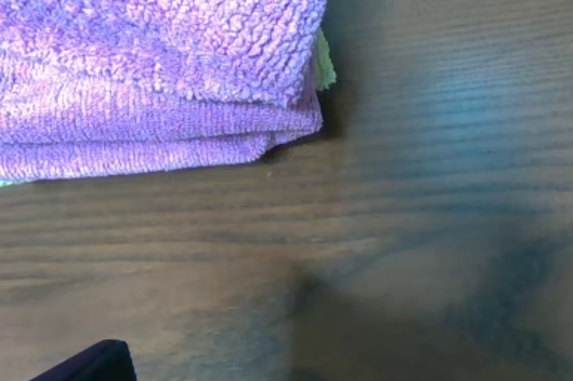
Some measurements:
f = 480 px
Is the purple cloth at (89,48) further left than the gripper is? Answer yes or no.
yes
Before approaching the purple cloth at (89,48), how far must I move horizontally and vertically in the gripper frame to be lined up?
7.6 cm to the left / 4.7 cm up
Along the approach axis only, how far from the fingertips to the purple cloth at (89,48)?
around 7.7 cm
